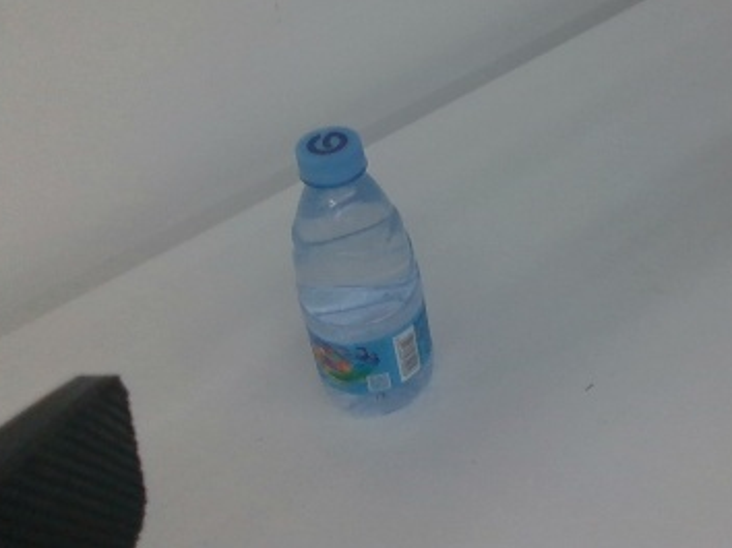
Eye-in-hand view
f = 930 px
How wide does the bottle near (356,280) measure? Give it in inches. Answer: About 2.4 in.
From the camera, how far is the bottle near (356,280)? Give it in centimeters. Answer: About 45.9 cm.
